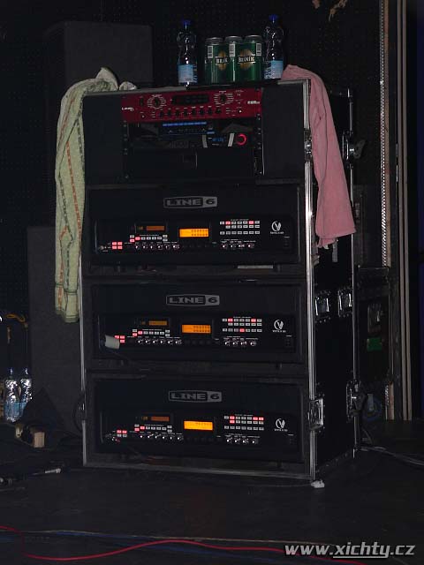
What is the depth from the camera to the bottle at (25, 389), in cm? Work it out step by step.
Edges: (27, 368), (20, 416)
True size parallel to the image plane ≈ 19.8 cm
Apparent size = √((27 − 20)² + (416 − 368)²) = 49 px
Focal length ≈ 1370 px
Depth = focal length × true size ÷ apparent size = 1370 × 19.8 ÷ 49 = 553.6 cm
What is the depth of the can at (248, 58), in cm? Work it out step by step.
Edges: (250, 35), (249, 82)
True size parallel to the image plane ≈ 15.0 cm
Apparent size = √((250 − 249)² + (82 − 35)²) = 47 px
Depth = focal length × true size ÷ apparent size = 1370 × 15.0 ÷ 47 = 437.2 cm
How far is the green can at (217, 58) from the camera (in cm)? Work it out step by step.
Edges: (216, 37), (216, 84)
True size parallel to the image plane ≈ 15.1 cm
Apparent size = 84 − 37 = 47 px
Depth = focal length × true size ÷ apparent size = 1370 × 15.1 ÷ 47 = 440.1 cm
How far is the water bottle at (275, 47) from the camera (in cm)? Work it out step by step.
Edges: (274, 14), (273, 80)
True size parallel to the image plane ≈ 20.9 cm
Apparent size = √((274 − 273)² + (80 − 14)²) = 66 px
Depth = focal length × true size ÷ apparent size = 1370 × 20.9 ÷ 66 = 433.8 cm
